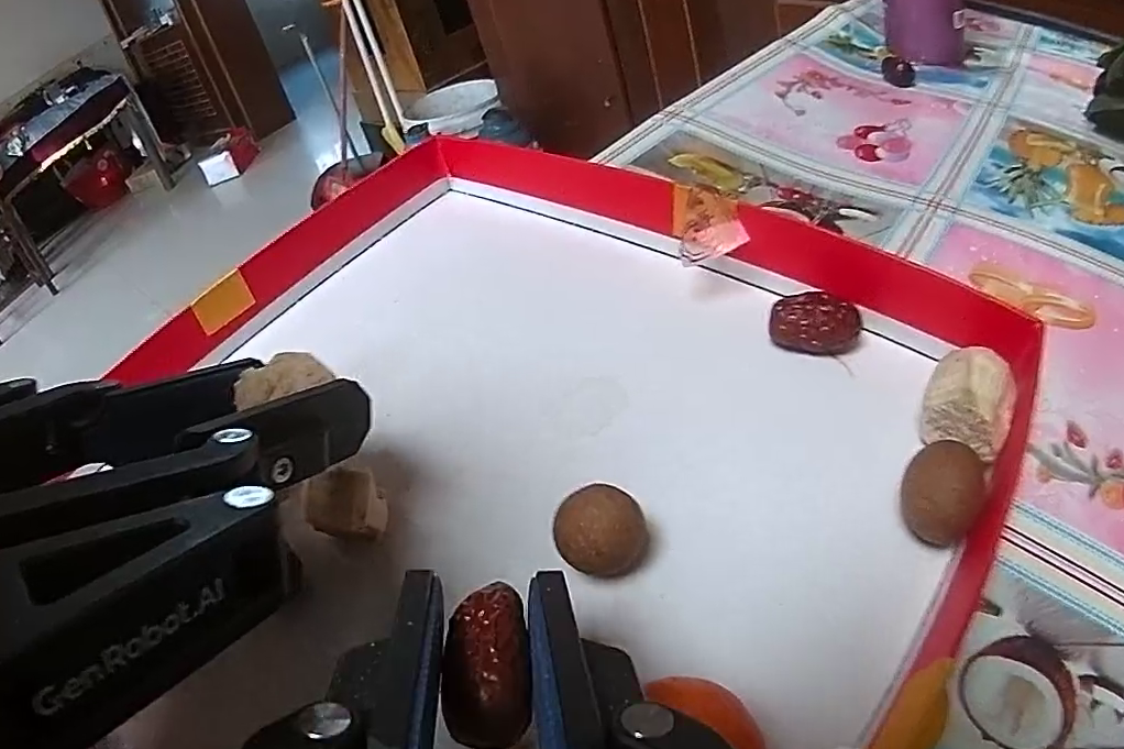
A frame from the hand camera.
Operator: If the robot picked up the brown round fruit at (597, 526) and carried it to the tray at (524, 328), would that object end up farther from the camera or closer to it than where it started?
Robot: farther
Operator: The tray at (524, 328) is the goal: which vertical direction on screen gets the brown round fruit at (597, 526) there?
Robot: up
Operator: I need to know whether the brown round fruit at (597, 526) is narrow enough for fingers that open to 1 cm. Is it? (Y/N)
Robot: N
